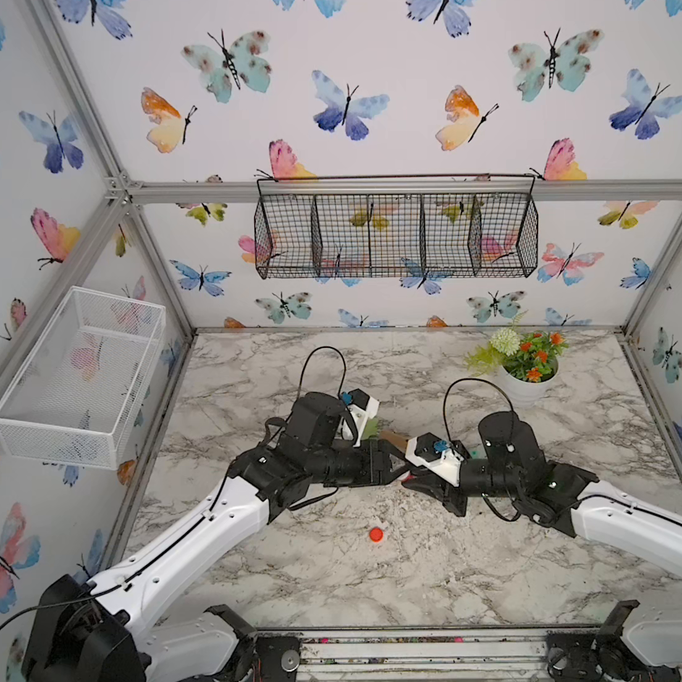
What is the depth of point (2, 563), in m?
0.684
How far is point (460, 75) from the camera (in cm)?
81.4
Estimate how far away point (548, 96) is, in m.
0.835
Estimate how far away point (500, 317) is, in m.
1.242
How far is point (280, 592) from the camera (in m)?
0.825
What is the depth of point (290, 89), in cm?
83.2
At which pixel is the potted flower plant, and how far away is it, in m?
(524, 363), 0.995 m
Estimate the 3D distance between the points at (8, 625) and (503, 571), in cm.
71.7
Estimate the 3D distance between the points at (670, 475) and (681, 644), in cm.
49.4
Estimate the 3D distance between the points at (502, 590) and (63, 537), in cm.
74.1
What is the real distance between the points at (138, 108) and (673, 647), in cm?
117.6
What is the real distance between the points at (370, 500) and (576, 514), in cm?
46.5
